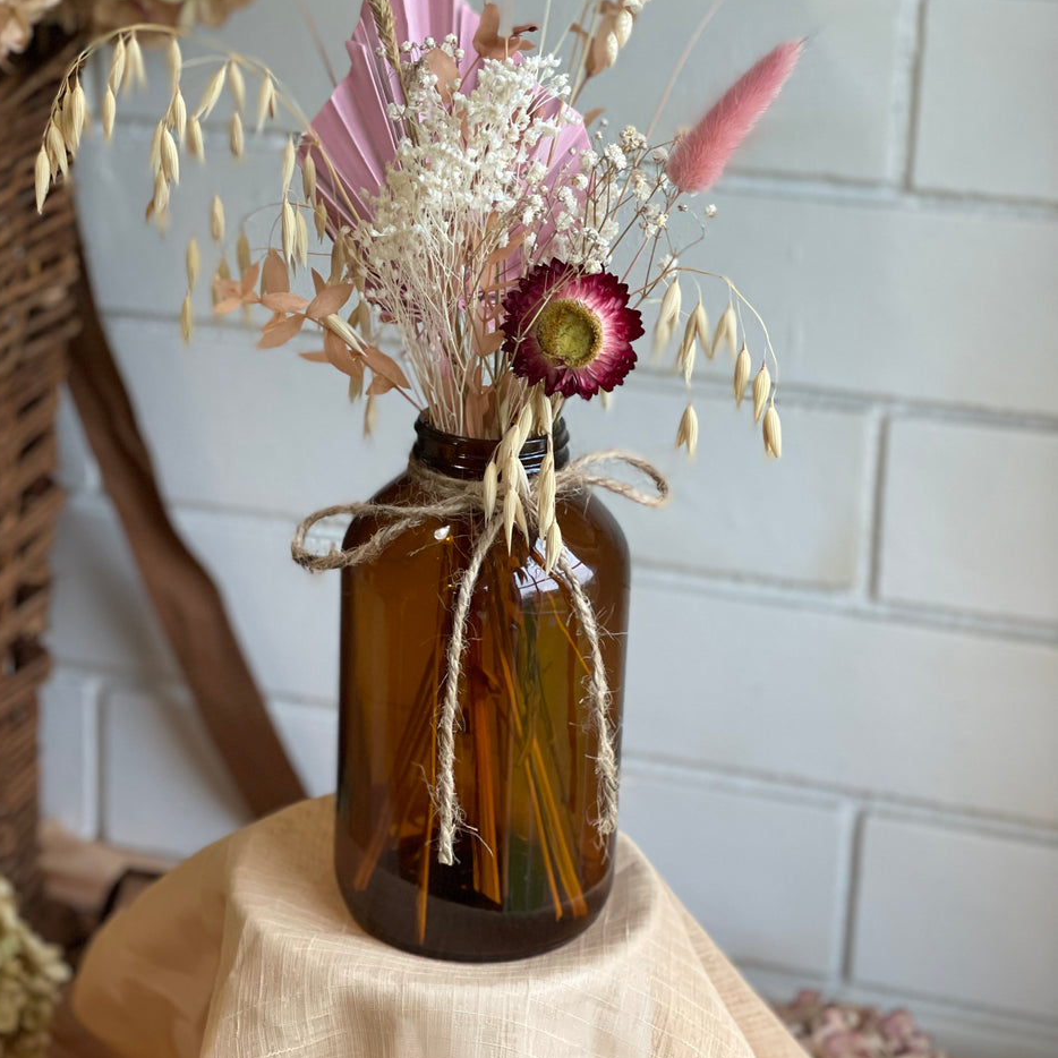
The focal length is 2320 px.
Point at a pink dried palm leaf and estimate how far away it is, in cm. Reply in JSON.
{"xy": [376, 87], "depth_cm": 63.1}
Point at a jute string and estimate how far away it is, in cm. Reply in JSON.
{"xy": [471, 503], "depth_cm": 61.7}
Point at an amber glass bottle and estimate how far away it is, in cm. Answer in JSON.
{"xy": [495, 739], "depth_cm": 62.6}
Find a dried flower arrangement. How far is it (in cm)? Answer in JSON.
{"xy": [477, 197], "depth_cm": 59.1}
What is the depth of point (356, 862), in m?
0.658
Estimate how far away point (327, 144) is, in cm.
64.5
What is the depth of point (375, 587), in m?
0.640
